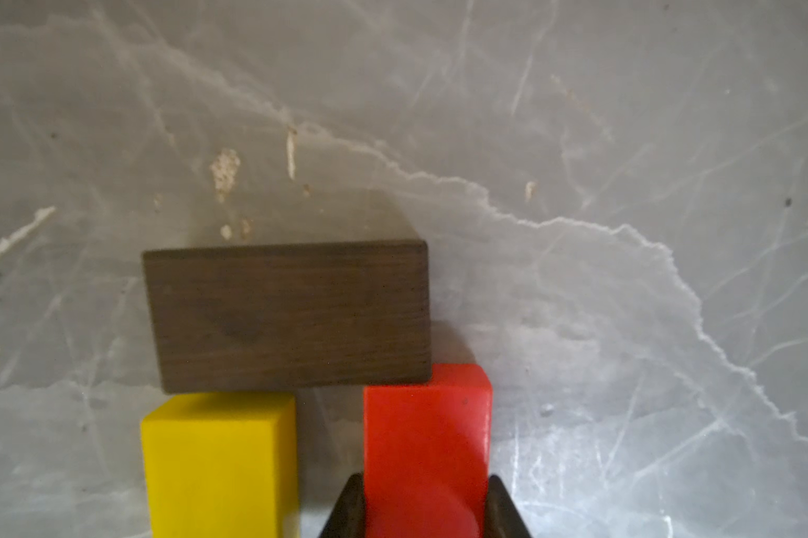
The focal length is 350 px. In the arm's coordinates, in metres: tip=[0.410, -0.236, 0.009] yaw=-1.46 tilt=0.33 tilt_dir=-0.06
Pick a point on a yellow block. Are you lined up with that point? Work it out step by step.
Yellow block: at (219, 482)
Going straight down, the gripper lands at: (418, 494)
Error right in the picture ≈ -0.047 m
Error up in the picture ≈ 0.012 m
Picture right, in the arm's axes = (cos(yaw), sin(yaw)) = (cos(-1.46), sin(-1.46)) = (0.111, -0.994)
Picture up, in the arm's axes = (-sin(yaw), cos(yaw)) = (0.994, 0.111)
Move = error right · picture right + error up · picture up = -0.047 · (0.111, -0.994) + 0.012 · (0.994, 0.111) = (0.007, 0.048) m
New position = tip + move = (0.410, -0.236) + (0.007, 0.048) = (0.417, -0.188) m
Distance to move = √(0.007² + 0.048²) = 0.049 m
Lined up (within 0.02 m)? 0.049 ≥ 0.02, so no
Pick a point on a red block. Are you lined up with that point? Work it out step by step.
Red block: at (426, 421)
Going straight down, the gripper lands at: (418, 494)
Error right in the picture ≈ 0.001 m
Error up in the picture ≈ 0.026 m
Picture right, in the arm's axes = (cos(yaw), sin(yaw)) = (cos(-1.46), sin(-1.46)) = (0.111, -0.994)
Picture up, in the arm's axes = (-sin(yaw), cos(yaw)) = (0.994, 0.111)
Move = error right · picture right + error up · picture up = 0.001 · (0.111, -0.994) + 0.026 · (0.994, 0.111) = (0.026, 0.002) m
New position = tip + move = (0.410, -0.236) + (0.026, 0.002) = (0.436, -0.234) m
Distance to move = √(0.026² + 0.002²) = 0.026 m
Lined up (within 0.02 m)? 0.026 ≥ 0.02, so no
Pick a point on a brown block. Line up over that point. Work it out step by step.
Brown block: at (287, 315)
Going straight down, the gripper lands at: (418, 494)
Error right in the picture ≈ -0.030 m
Error up in the picture ≈ 0.049 m
Picture right, in the arm's axes = (cos(yaw), sin(yaw)) = (cos(-1.46), sin(-1.46)) = (0.111, -0.994)
Picture up, in the arm's axes = (-sin(yaw), cos(yaw)) = (0.994, 0.111)
Move = error right · picture right + error up · picture up = -0.030 · (0.111, -0.994) + 0.049 · (0.994, 0.111) = (0.045, 0.035) m
New position = tip + move = (0.410, -0.236) + (0.045, 0.035) = (0.455, -0.201) m
Distance to move = √(0.045² + 0.035²) = 0.057 m
Already lined up (within 0.02 m)? 0.057 ≥ 0.02, so no
